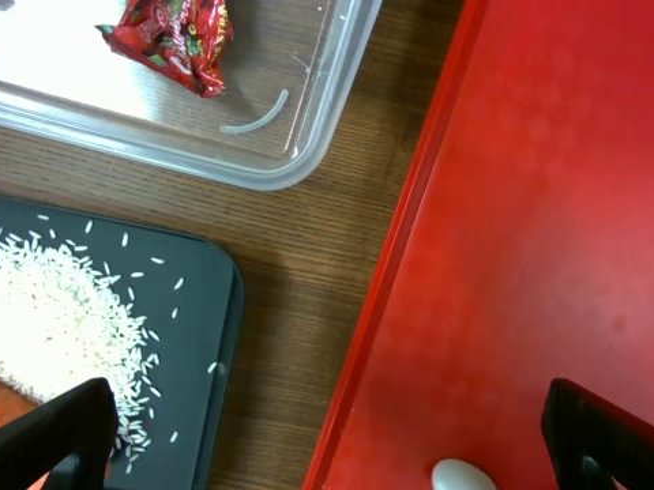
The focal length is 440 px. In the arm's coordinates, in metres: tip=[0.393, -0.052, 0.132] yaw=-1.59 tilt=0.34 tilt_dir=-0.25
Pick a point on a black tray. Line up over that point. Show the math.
Black tray: at (198, 335)
Spot straight below the gripper: (310, 274)
Offset right in the picture ~ -0.059 m
Offset up in the picture ~ -0.032 m
Picture right, in the arm's axes = (cos(yaw), sin(yaw)) = (cos(-1.59), sin(-1.59)) = (-0.019, -1.000)
Picture up, in the arm's axes = (-sin(yaw), cos(yaw)) = (1.000, -0.019)
Move = offset right * picture right + offset up * picture up = -0.059 * (-0.019, -1.000) + (-0.032) * (1.000, -0.019) = (-0.031, 0.060) m
Goal = tip + move = (0.393, -0.052) + (-0.031, 0.060) = (0.362, 0.008) m
Distance to move = sqrt((-0.031)**2 + 0.060**2) = 0.068 m
Lined up to begin with (within 0.02 m)? 0.068 >= 0.02, so no
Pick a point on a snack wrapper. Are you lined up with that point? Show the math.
Snack wrapper: at (164, 21)
Spot straight below the gripper: (310, 274)
Offset right in the picture ~ -0.061 m
Offset up in the picture ~ 0.113 m
Picture right, in the arm's axes = (cos(yaw), sin(yaw)) = (cos(-1.59), sin(-1.59)) = (-0.019, -1.000)
Picture up, in the arm's axes = (-sin(yaw), cos(yaw)) = (1.000, -0.019)
Move = offset right * picture right + offset up * picture up = -0.061 * (-0.019, -1.000) + 0.113 * (1.000, -0.019) = (0.114, 0.059) m
Goal = tip + move = (0.393, -0.052) + (0.114, 0.059) = (0.507, 0.007) m
Distance to move = sqrt(0.114**2 + 0.059**2) = 0.128 m
Lined up (within 0.02 m)? 0.128 >= 0.02, so no
